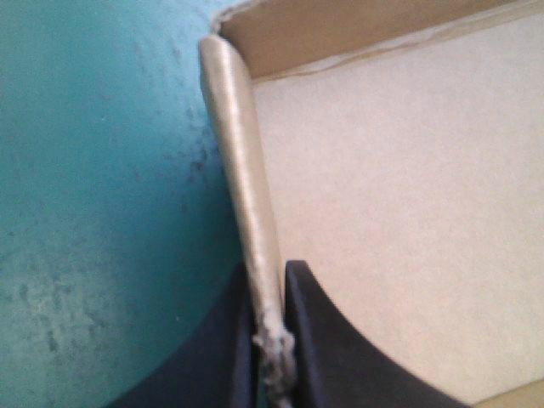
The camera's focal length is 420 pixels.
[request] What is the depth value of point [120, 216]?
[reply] 19.3 centimetres.
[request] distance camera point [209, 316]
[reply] 8.8 centimetres.
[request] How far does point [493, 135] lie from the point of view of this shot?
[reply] 19.3 centimetres.
